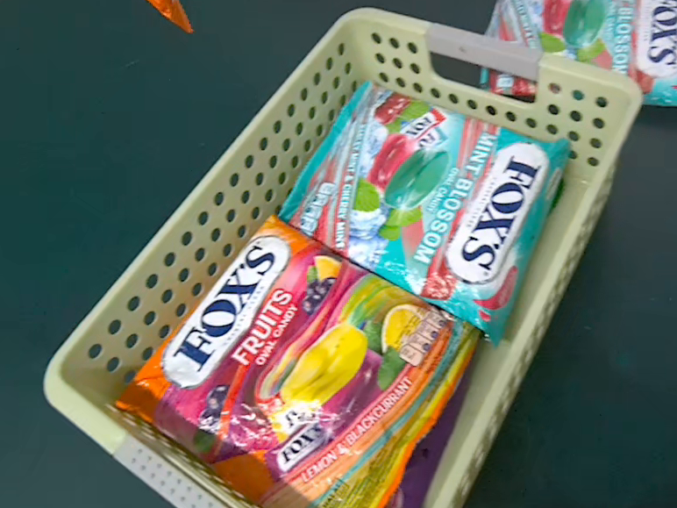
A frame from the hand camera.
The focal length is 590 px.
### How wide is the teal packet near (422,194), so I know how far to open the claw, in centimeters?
Roughly 15.9 centimeters.

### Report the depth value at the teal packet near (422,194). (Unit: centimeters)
Somewhere near 37.1 centimeters.

